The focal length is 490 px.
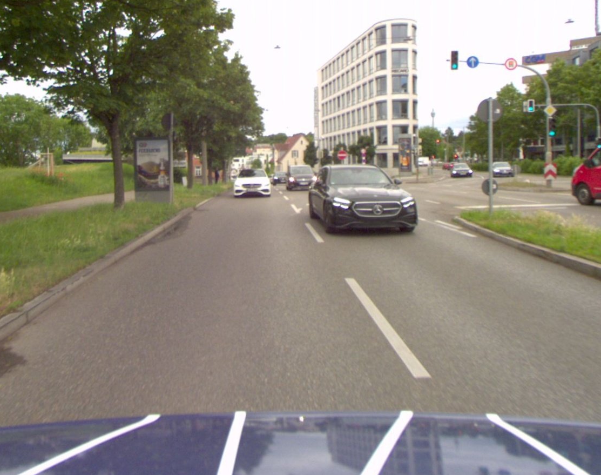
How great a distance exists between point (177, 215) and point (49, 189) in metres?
10.7

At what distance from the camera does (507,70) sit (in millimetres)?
23024

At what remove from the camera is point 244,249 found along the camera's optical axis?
10763mm

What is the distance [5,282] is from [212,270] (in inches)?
116

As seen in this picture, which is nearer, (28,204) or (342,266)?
(342,266)

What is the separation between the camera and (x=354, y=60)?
255 ft

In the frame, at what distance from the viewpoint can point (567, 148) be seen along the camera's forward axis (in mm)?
76132

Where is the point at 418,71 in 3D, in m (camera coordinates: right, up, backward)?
(15.94, 23.10, -68.10)

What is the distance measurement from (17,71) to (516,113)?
85.7 m

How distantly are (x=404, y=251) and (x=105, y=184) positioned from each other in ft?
75.5

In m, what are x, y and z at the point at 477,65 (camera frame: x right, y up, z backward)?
(8.02, 7.98, -22.98)

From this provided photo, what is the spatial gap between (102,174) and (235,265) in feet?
90.8

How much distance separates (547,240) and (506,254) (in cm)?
128

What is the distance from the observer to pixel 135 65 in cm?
1307

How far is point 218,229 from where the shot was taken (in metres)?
12.6

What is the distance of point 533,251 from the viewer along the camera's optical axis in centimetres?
927

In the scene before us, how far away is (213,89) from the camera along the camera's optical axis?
2622cm

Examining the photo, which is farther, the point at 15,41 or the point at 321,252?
the point at 321,252

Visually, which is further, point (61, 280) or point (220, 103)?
point (220, 103)

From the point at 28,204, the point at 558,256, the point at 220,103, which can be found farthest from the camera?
the point at 220,103

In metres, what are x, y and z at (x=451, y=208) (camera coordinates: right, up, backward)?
(5.48, 1.17, -19.28)

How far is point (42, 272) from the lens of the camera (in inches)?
268

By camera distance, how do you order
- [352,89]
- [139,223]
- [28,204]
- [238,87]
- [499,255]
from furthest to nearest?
[352,89] → [238,87] → [28,204] → [139,223] → [499,255]
